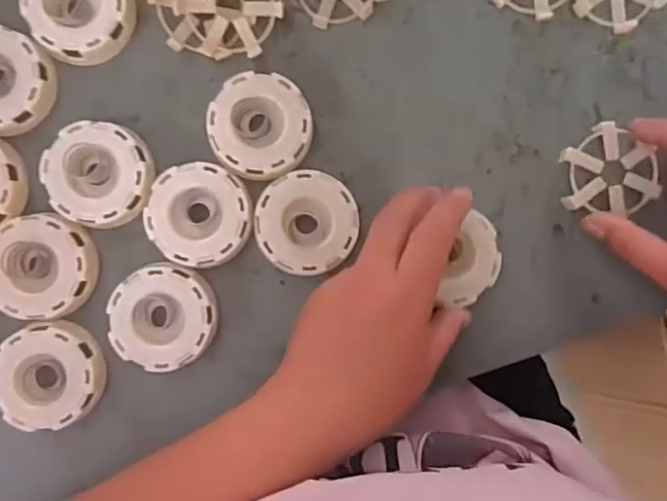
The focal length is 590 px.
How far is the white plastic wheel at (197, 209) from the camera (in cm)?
37.7
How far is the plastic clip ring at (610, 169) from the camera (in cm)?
37.8
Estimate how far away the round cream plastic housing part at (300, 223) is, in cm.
37.9
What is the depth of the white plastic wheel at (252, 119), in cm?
37.9
